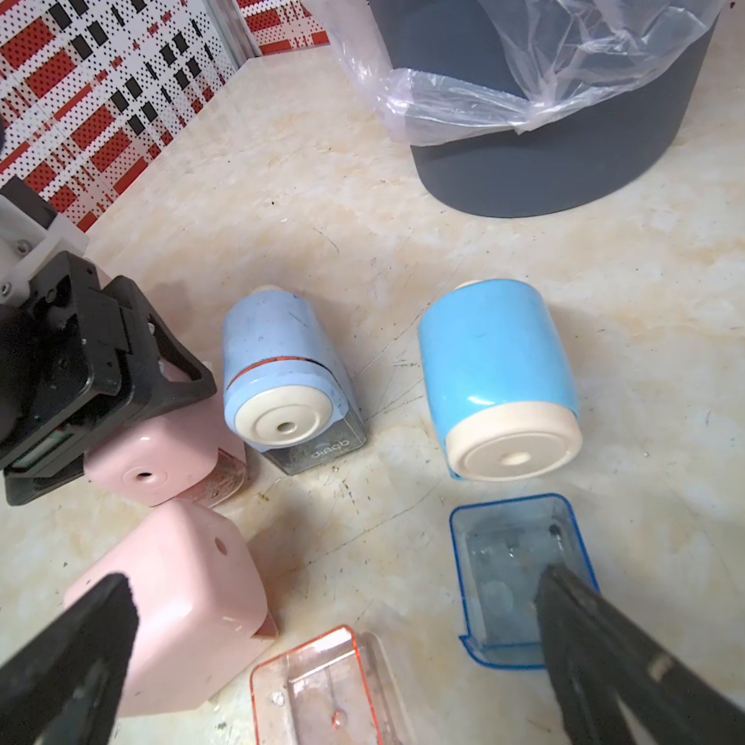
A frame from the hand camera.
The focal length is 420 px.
In the wrist camera image, does the gripper need to move up or down to point straight at the loose red tray at pixel [323, 690]? Answer in a sentence. -> The answer is down.
Fingertips to the pink sharpener at pixel [163, 461], what's the distance? Tell me briefly. -> 14.7 cm in a straight line.
how much further does the gripper need to advance to be level with the loose red tray at pixel [323, 690]
Tell me briefly. -> The loose red tray at pixel [323, 690]: 5.0 cm.
My fingers vs the loose red tray at pixel [323, 690]: how far apart, left to right? Tell me briefly. -> Estimate: 0.5 cm to the left.
